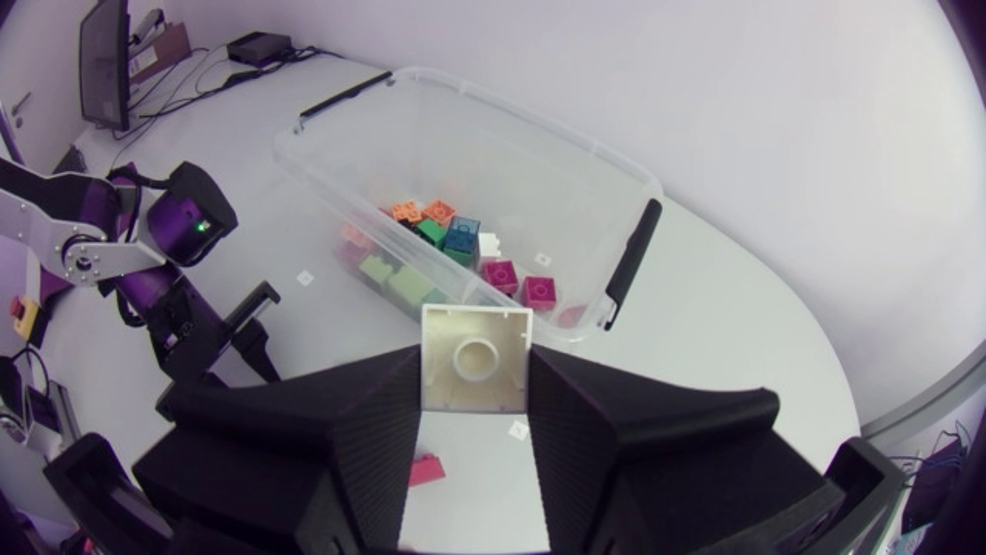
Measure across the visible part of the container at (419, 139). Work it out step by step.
True size ≈ 22.2 cm
Opposite edges: (408, 311), (503, 100)
Size in the image = sqrt((503 - 408)^2 + (311 - 100)^2) = 231 px
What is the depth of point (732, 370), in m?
0.35
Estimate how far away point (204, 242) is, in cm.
19.3
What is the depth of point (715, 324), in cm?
39.4
